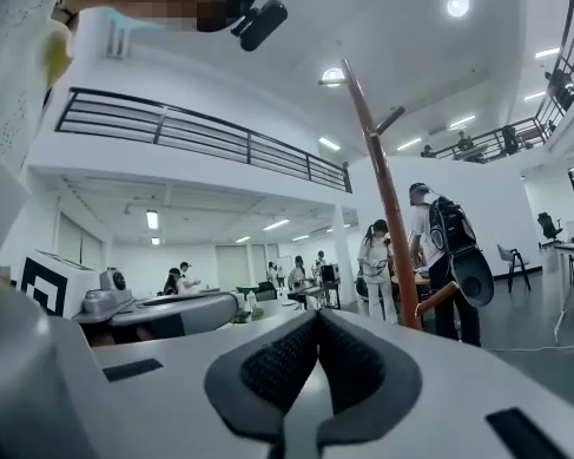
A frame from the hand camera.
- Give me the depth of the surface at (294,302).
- around 2063 mm
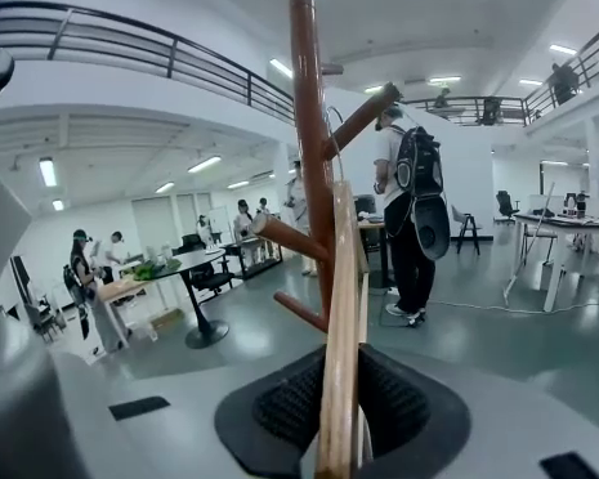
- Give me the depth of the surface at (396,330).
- around 1379 mm
